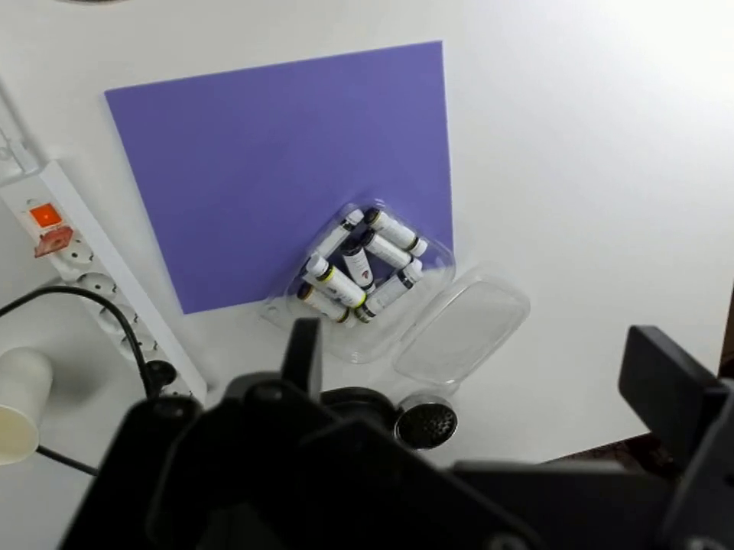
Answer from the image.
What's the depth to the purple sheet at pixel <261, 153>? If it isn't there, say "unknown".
About 57.5 centimeters from the camera.

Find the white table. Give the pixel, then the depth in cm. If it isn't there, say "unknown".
<604, 169>, 65.5 centimeters

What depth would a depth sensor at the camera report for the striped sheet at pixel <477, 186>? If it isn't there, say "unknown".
unknown

